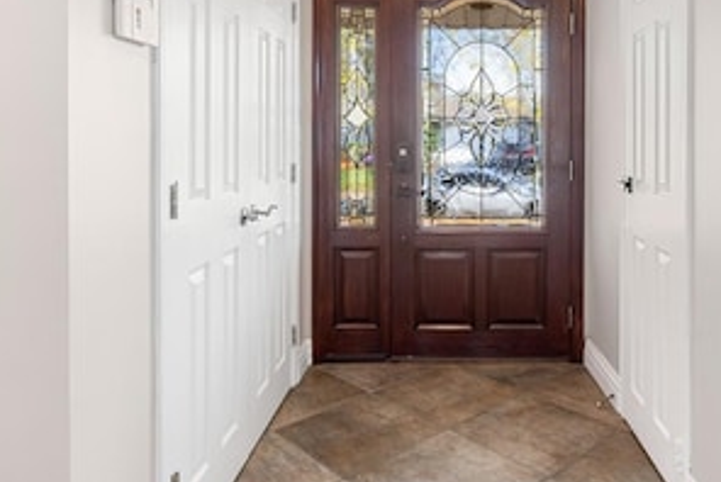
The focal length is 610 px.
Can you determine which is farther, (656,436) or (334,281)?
(334,281)

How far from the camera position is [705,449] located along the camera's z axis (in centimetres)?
181

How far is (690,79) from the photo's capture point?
1.73 meters

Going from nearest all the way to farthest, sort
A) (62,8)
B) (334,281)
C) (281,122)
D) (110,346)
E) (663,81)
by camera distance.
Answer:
1. (62,8)
2. (110,346)
3. (663,81)
4. (281,122)
5. (334,281)

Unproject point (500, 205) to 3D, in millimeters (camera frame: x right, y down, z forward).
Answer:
(762, -198, 3210)

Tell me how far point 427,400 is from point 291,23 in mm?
1878

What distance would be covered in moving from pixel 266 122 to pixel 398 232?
993mm

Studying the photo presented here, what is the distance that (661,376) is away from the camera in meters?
2.16

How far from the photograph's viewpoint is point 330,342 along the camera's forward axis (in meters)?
3.43

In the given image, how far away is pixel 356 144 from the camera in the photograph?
3241 millimetres

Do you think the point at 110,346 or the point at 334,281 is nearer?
the point at 110,346

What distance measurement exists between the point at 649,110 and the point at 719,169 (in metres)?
0.62

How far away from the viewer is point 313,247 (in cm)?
333

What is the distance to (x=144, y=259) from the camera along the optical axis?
165 centimetres

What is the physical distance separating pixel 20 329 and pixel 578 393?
7.74ft

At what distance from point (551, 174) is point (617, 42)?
0.85 metres

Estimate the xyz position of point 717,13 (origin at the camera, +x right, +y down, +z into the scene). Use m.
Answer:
(1.02, -0.64, 1.52)

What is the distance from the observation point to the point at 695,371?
1.83 meters

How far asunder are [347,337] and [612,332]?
1.37 metres

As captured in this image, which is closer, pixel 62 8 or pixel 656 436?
pixel 62 8

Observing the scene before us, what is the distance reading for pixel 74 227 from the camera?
4.32ft

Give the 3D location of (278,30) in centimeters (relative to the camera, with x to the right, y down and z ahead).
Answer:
(-36, -96, 272)

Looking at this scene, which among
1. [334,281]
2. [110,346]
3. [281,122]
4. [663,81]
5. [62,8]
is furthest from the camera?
[334,281]
